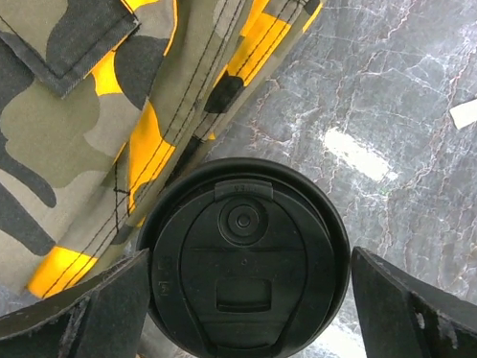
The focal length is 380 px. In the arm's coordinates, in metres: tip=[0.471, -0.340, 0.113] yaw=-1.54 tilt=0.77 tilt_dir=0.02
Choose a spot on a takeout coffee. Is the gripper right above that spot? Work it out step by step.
Takeout coffee: at (246, 261)
Spot straight below the gripper: (251, 257)
Offset right in the image ~ -0.002 m
Offset up in the image ~ 0.000 m
Image right, in the arm's axes = (cos(yaw), sin(yaw)) = (cos(-1.54), sin(-1.54)) = (0.031, -1.000)
Image up, in the arm's axes = (-sin(yaw), cos(yaw)) = (1.000, 0.031)
Move = offset right * image right + offset up * image up = -0.002 * (0.031, -1.000) + 0.000 * (1.000, 0.031) = (0.000, 0.002) m
New position = tip + move = (0.471, -0.340) + (0.000, 0.002) = (0.471, -0.338) m
Distance to move = sqrt(0.000**2 + 0.002**2) = 0.002 m
Lined up (within 0.02 m)? 0.002 < 0.02, so yes
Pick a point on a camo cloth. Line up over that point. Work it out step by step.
Camo cloth: at (48, 103)
Spot straight below the gripper: (251, 257)
Offset right in the image ~ -0.105 m
Offset up in the image ~ 0.069 m
Image right, in the arm's axes = (cos(yaw), sin(yaw)) = (cos(-1.54), sin(-1.54)) = (0.031, -1.000)
Image up, in the arm's axes = (-sin(yaw), cos(yaw)) = (1.000, 0.031)
Move = offset right * image right + offset up * image up = -0.105 * (0.031, -1.000) + 0.069 * (1.000, 0.031) = (0.066, 0.107) m
New position = tip + move = (0.471, -0.340) + (0.066, 0.107) = (0.537, -0.233) m
Distance to move = sqrt(0.066**2 + 0.107**2) = 0.126 m
Already lined up (within 0.02 m)? 0.126 >= 0.02, so no
